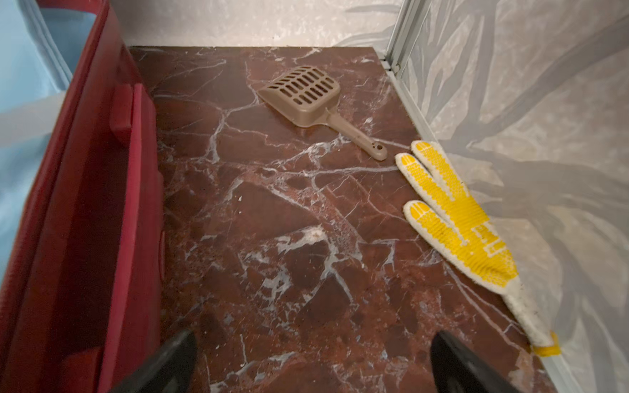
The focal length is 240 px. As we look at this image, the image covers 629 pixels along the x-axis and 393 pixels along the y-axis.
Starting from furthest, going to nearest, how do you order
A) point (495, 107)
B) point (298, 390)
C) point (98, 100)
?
point (495, 107) → point (298, 390) → point (98, 100)

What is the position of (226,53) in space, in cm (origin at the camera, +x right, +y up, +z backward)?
(-13.9, 21.1, -38.5)

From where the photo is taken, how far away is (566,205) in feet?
0.80

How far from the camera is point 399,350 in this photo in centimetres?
19.9

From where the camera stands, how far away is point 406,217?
26.4 cm

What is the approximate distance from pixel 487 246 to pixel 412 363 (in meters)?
0.14

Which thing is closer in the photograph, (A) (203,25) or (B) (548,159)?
(B) (548,159)

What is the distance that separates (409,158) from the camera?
304 millimetres

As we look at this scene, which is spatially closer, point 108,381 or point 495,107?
point 108,381

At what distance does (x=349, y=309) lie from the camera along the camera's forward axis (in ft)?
0.69

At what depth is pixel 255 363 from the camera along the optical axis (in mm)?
183

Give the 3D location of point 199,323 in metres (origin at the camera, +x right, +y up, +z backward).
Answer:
(-0.094, -0.096, -0.193)

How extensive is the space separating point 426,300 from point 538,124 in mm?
218

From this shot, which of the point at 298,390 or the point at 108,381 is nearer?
the point at 108,381

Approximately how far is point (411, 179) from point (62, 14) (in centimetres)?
36.6

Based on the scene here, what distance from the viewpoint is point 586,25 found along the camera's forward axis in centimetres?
22.3

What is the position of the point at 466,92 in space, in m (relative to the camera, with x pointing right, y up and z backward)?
(0.218, 0.138, -0.350)

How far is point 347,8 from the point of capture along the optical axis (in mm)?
413

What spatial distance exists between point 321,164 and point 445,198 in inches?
5.77

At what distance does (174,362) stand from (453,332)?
22.4cm

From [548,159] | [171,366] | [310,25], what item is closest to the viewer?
[171,366]

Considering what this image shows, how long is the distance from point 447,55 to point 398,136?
16.0cm

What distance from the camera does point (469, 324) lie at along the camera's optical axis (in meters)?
0.22
